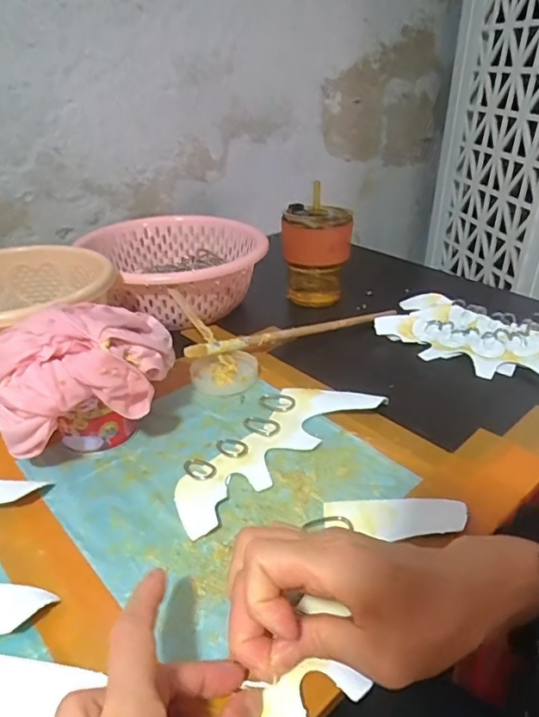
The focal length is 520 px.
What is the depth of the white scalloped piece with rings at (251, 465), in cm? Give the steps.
Opposite edges: (188, 537), (379, 395)
Physical size ≈ 19.8 cm
Size in pixels = √((379 − 188)² + (537 − 395)²) = 238 px
Depth = focal length × physical size / size in pixels = 520 × 19.8 / 238 = 43.3 cm
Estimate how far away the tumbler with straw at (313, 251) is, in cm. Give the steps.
Opposite edges: (317, 180), (317, 307)
Physical size ≈ 16.1 cm
Size in pixels = 307 − 180 = 127 px
Depth = focal length × physical size / size in pixels = 520 × 16.1 / 127 = 65.9 cm
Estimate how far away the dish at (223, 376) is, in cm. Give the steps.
Opposite edges: (191, 381), (258, 368)
Physical size ≈ 6.8 cm
Size in pixels = √((258 − 191)² + (381 − 368)²) = 68 px
Depth = focal length × physical size / size in pixels = 520 × 6.8 / 68 = 52.0 cm
